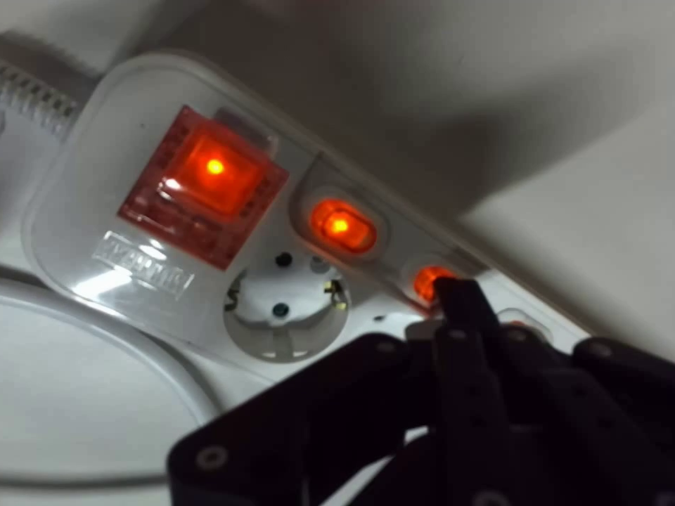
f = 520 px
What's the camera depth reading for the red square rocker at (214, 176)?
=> I'd say 14.1 centimeters.
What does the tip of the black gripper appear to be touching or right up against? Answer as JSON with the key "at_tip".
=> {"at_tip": "a small oval switch on the power strip"}
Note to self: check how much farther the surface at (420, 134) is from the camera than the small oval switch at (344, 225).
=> Just about 3.3 centimeters.
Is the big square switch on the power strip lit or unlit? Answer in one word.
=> Lit
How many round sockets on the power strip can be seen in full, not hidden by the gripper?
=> Just one
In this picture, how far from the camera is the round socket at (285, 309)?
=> Roughly 17.9 centimeters from the viewpoint.
